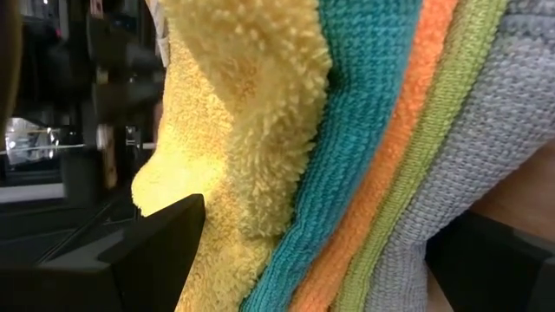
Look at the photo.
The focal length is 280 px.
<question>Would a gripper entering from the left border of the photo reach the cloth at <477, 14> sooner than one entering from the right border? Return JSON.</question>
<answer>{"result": "no"}</answer>
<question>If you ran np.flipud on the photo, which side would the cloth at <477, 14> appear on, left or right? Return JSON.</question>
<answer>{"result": "right"}</answer>
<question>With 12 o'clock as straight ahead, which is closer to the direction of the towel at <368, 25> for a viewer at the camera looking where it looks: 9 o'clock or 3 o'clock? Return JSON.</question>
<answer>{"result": "3 o'clock"}</answer>
